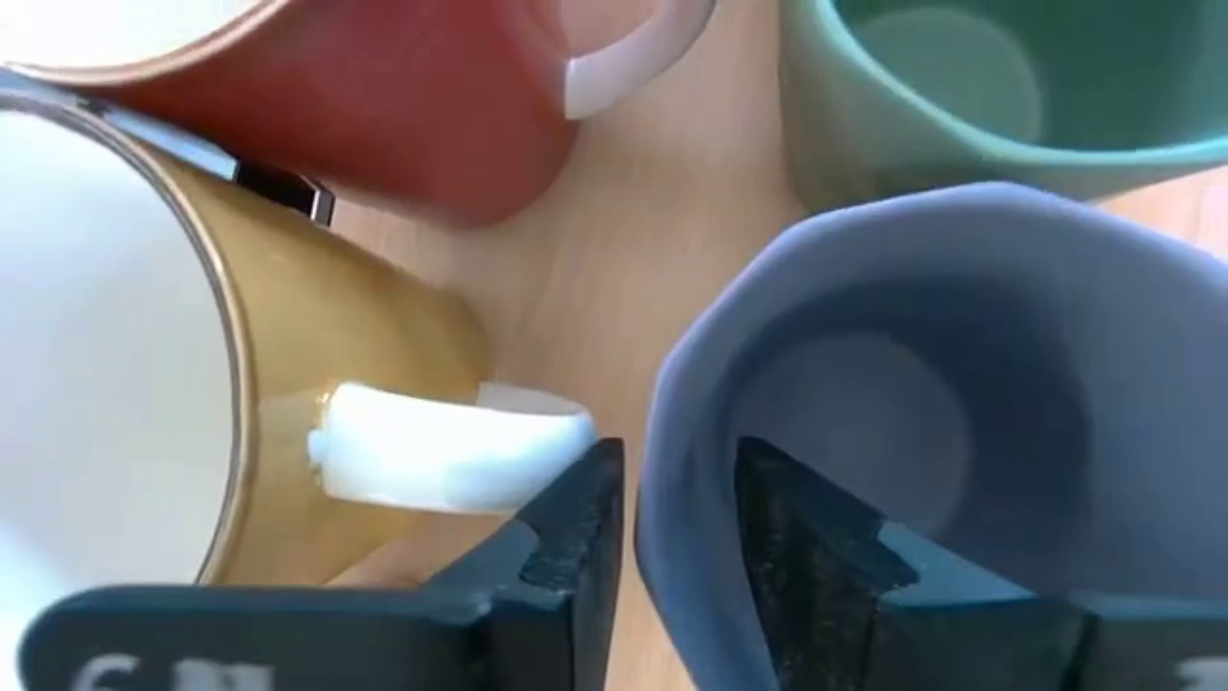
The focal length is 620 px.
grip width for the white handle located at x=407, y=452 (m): 0.015
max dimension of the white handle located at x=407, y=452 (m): 0.039
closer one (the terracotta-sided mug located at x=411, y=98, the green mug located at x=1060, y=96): terracotta-sided mug
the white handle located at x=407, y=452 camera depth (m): 0.084
